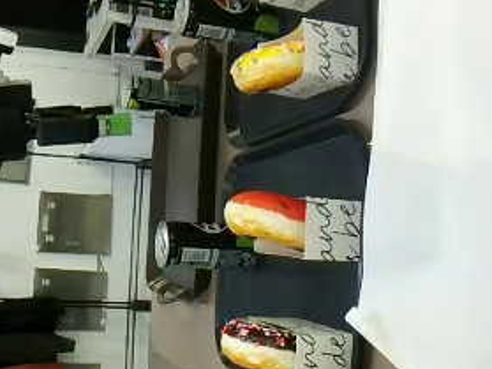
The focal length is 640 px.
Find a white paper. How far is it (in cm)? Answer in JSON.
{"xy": [332, 221], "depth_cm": 49.3}
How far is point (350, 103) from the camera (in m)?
0.53
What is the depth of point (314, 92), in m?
0.56
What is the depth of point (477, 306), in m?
0.36
